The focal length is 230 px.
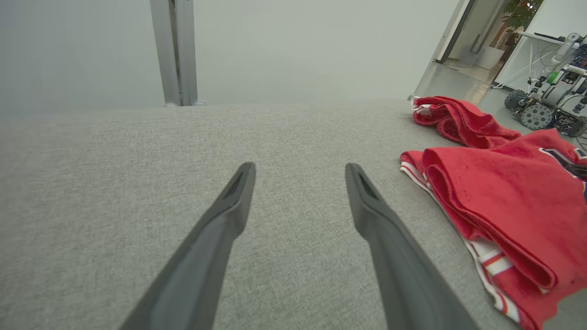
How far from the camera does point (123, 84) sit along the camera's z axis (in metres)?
0.477

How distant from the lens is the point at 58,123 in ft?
0.716

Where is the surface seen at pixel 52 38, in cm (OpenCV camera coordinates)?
(-44.1, -21.6, 37.6)

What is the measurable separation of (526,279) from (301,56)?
64.9 cm

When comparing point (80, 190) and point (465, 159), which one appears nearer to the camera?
point (80, 190)

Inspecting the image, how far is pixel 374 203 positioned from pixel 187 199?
139 mm

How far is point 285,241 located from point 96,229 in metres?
0.120

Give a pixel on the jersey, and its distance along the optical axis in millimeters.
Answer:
(513, 206), 194 millimeters

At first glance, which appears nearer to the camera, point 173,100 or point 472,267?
point 472,267

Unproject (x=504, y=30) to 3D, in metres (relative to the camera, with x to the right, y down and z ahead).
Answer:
(3.262, -1.976, 3.290)

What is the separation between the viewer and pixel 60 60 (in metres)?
0.400

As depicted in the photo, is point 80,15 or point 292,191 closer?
point 292,191

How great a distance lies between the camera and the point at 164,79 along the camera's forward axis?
51.5cm

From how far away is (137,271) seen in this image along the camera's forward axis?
0.121m

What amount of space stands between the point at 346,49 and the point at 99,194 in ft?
2.436

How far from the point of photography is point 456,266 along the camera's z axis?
6.53 inches

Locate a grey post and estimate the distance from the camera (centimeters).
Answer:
(177, 50), 49.8 centimeters

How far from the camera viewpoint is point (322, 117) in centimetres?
33.8

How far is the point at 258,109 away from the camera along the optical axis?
33.3 cm
